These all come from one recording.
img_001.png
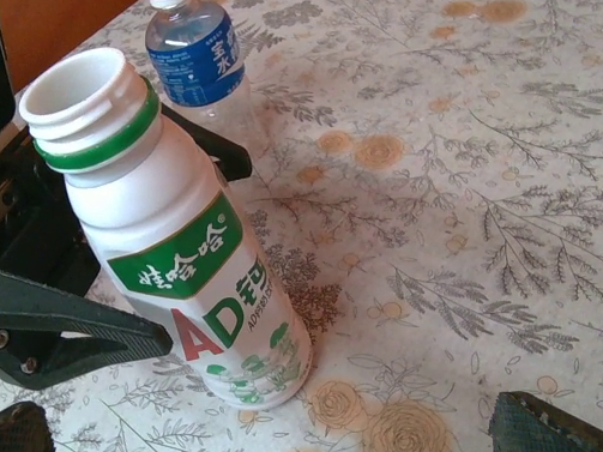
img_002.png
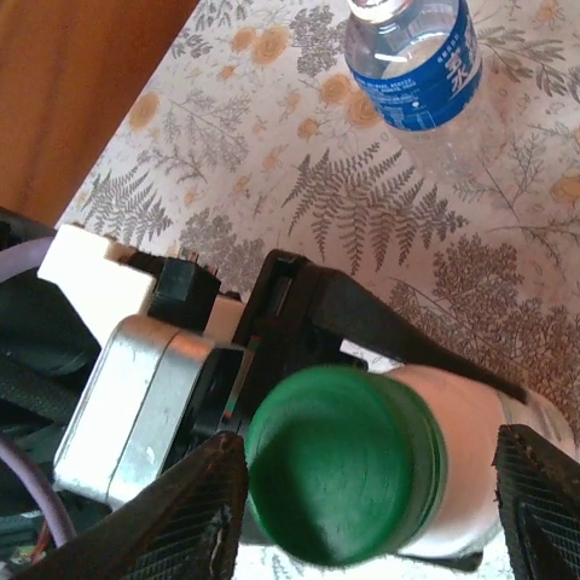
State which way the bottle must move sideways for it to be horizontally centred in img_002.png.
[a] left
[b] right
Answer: a
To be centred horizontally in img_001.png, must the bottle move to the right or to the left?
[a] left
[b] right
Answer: b
